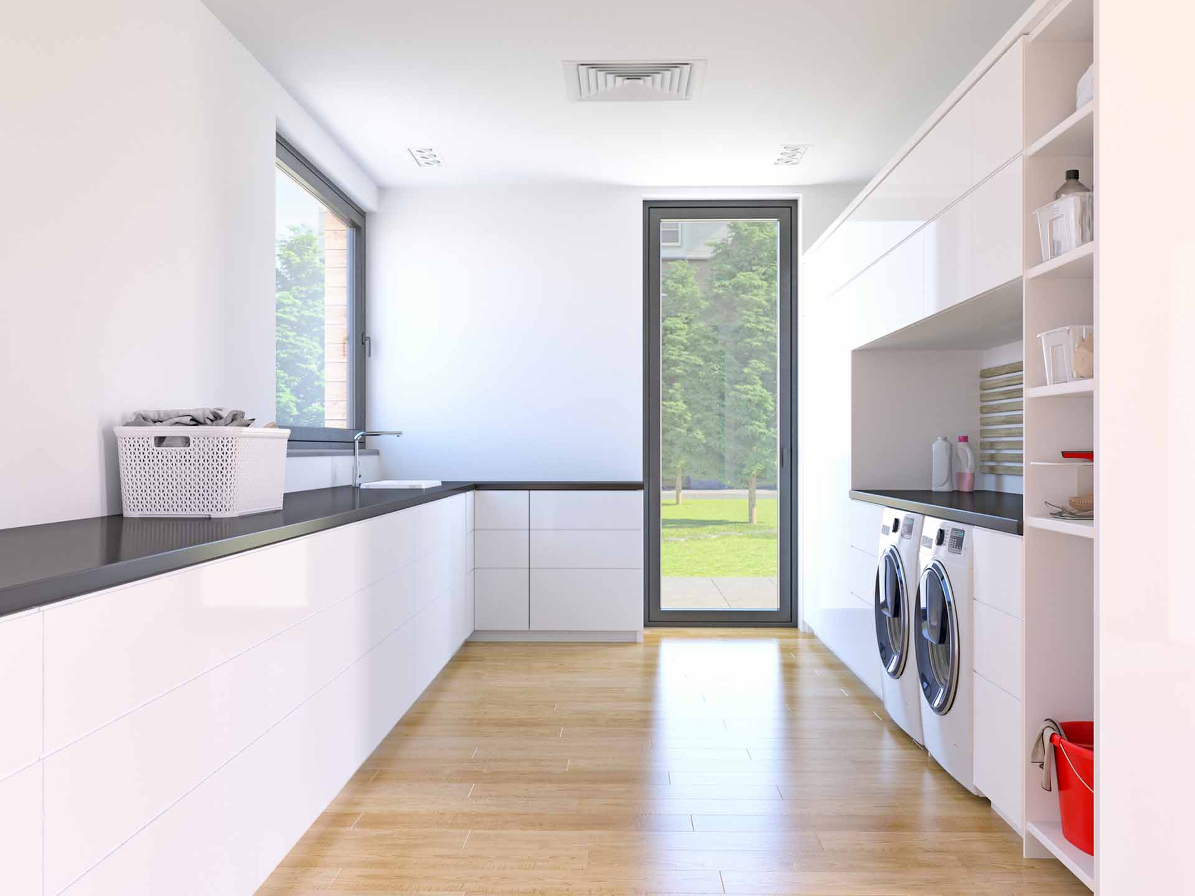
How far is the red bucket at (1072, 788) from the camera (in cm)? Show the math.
Edges: (1071, 721), (1074, 847)
True span ≈ 27.5 cm
Apparent span = sqrt((1074 - 1071)^2 + (847 - 721)^2) = 126 px
Focal length ≈ 860 px
Distance = focal length * true span / apparent span = 860 * 27.5 / 126 = 187.7 cm
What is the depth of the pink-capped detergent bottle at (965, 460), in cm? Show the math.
Edges: (964, 435), (965, 492)
True span ≈ 24.1 cm
Apparent span = sqrt((965 - 964)^2 + (492 - 435)^2) = 57 px
Distance = focal length * true span / apparent span = 860 * 24.1 / 57 = 363.6 cm
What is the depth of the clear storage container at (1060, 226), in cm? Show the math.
Edges: (1064, 195), (1063, 254)
True span ≈ 13.3 cm
Apparent span = sqrt((1064 - 1063)^2 + (254 - 195)^2) = 59 px
Distance = focal length * true span / apparent span = 860 * 13.3 / 59 = 193.9 cm
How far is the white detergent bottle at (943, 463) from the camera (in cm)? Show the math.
Edges: (941, 436), (941, 491)
True span ≈ 23.5 cm
Apparent span = 491 - 436 = 55 px
Distance = focal length * true span / apparent span = 860 * 23.5 / 55 = 367.5 cm
